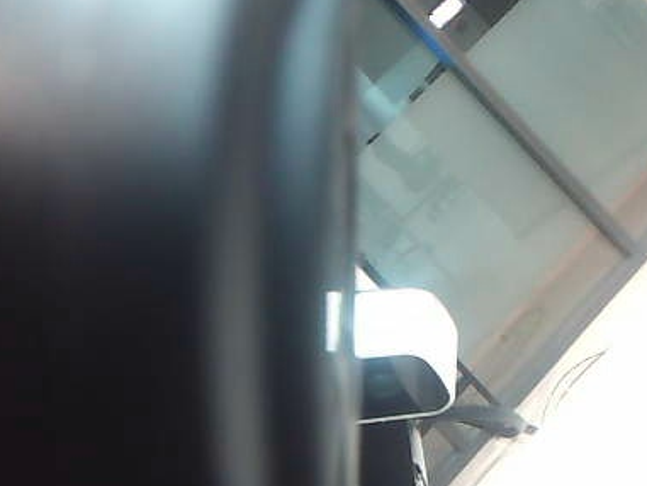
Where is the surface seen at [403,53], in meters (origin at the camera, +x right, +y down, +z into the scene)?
(0.290, -0.688, 2.775)

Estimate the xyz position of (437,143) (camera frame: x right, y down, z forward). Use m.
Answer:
(0.416, -0.364, 2.795)

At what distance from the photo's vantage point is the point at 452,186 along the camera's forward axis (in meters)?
2.80

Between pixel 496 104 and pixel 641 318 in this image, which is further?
pixel 496 104

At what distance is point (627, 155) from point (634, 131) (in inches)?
3.81

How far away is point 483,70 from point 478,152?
1.003 ft

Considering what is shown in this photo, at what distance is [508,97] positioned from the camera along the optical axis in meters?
2.84

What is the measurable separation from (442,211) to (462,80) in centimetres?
49.2

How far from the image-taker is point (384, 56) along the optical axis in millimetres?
2766

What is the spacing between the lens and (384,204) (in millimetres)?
2775

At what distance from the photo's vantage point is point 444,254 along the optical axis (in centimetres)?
279.8

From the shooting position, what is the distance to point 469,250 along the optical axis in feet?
9.21

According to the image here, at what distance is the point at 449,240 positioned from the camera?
2800mm

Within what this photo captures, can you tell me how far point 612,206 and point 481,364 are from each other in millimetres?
790

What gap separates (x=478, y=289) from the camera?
110.79 inches
